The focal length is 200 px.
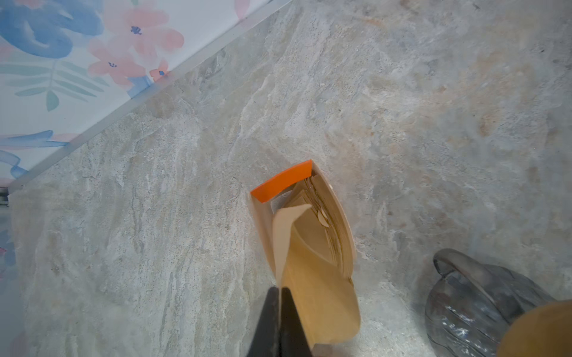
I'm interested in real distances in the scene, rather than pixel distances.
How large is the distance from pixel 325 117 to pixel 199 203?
213 mm

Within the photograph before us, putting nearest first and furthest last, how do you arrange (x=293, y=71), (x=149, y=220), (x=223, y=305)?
1. (x=223, y=305)
2. (x=293, y=71)
3. (x=149, y=220)

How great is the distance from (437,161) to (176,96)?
1.265ft

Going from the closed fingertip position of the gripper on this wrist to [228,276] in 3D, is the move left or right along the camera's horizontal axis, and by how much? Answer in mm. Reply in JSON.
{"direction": "left", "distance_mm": 70}

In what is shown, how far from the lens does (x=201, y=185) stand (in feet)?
0.98

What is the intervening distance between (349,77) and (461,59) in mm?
130

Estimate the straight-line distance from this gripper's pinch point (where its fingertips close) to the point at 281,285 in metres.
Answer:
0.008

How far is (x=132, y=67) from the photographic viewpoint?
1.085ft

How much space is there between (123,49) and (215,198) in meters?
0.26

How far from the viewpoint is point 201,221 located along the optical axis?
0.29 m

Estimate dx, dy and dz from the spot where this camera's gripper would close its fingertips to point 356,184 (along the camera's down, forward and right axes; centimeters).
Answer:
(-4.9, 15.5, 9.4)

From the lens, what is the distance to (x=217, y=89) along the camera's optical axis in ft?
1.03

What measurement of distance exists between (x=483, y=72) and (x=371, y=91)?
0.12m

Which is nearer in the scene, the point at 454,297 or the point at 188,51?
the point at 454,297

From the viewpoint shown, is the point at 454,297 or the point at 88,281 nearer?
the point at 454,297

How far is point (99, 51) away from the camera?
29.2cm

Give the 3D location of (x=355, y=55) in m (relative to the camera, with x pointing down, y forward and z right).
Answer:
(-0.162, 0.272, 0.101)

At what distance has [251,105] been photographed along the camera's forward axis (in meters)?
0.30

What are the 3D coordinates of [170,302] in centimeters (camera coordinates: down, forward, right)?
(15.9, 28.3, -15.6)

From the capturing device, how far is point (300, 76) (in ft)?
0.94

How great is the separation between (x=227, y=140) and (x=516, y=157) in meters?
0.35

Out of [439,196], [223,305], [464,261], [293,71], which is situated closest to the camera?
[464,261]

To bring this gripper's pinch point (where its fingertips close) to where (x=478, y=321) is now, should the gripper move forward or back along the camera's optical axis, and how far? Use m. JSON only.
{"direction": "forward", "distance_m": 0.065}

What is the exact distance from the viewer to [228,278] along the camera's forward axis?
269 mm

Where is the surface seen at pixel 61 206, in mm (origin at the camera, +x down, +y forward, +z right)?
(39, 356, -392)

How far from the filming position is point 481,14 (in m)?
0.24

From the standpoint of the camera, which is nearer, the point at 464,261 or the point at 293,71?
the point at 464,261
